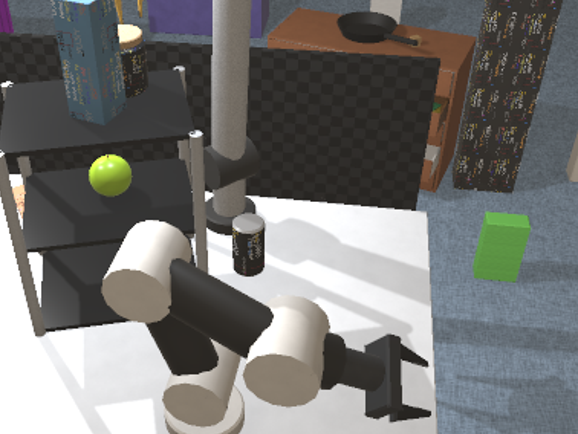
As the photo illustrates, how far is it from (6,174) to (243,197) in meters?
0.599

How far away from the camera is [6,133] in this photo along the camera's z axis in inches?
47.65

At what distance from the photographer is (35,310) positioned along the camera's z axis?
1357mm

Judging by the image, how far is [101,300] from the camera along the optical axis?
4.822ft

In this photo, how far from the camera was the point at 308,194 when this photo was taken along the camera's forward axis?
2.176 m

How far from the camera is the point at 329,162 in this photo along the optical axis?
2.103m

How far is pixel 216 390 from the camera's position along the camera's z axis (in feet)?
3.740

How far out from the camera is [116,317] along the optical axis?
143.4cm

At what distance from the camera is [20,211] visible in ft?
5.505

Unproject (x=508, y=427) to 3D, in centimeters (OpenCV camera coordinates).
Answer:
(63.0, 60.8, 222.4)

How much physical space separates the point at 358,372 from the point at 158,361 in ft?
1.513

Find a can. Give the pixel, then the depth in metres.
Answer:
(248,245), 1.500 metres

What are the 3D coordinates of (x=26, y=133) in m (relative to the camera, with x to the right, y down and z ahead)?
(-0.434, -0.138, 1.212)

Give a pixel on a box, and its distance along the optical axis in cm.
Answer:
(89,52), 116.3 cm
